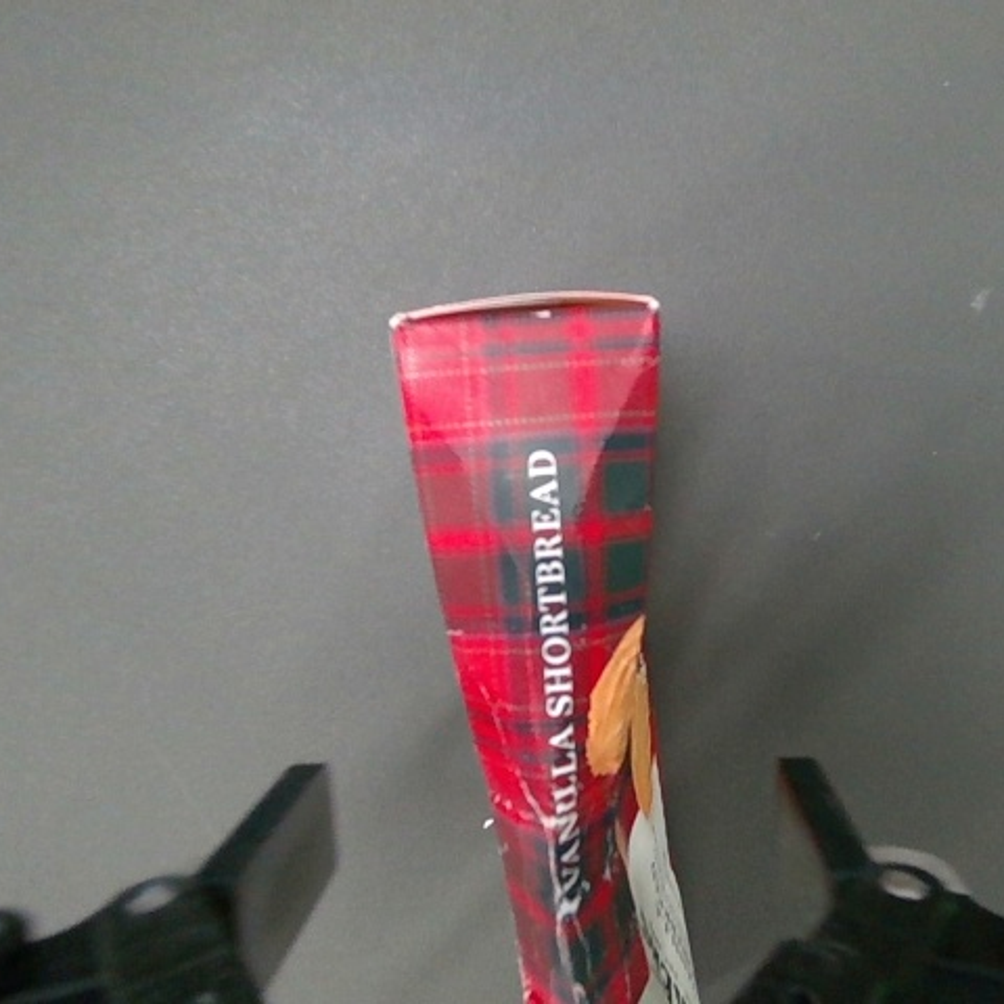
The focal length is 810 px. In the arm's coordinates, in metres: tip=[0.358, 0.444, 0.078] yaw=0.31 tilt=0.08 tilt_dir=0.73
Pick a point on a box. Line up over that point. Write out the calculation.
Box: pixel (540, 542)
Spot straight below the gripper: (548, 772)
Error right in the image ≈ -0.001 m
Error up in the image ≈ 0.054 m
Image right, in the arm's axes = (cos(yaw), sin(yaw)) = (cos(0.31), sin(0.31)) = (0.952, 0.305)
Image up, in the arm's axes = (-sin(yaw), cos(yaw)) = (-0.305, 0.952)
Move = error right × image right + error up × image up = -0.001 × (0.952, 0.305) + 0.054 × (-0.305, 0.952) = (-0.017, 0.051) m
New position = tip + move = (0.358, 0.444) + (-0.017, 0.051) = (0.341, 0.495) m
Distance to move = √((-0.017)² + 0.051²) = 0.054 m
Already lined up (within 0.02 m)? 0.054 ≥ 0.02, so no
